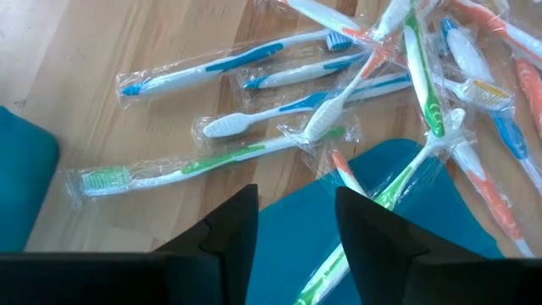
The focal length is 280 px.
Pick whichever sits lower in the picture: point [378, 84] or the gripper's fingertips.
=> the gripper's fingertips
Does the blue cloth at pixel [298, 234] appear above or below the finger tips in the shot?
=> below
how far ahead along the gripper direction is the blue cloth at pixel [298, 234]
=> 65 mm
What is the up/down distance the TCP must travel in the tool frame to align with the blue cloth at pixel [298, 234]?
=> 62 mm down
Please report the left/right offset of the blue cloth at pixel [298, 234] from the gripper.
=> 8 mm to the right
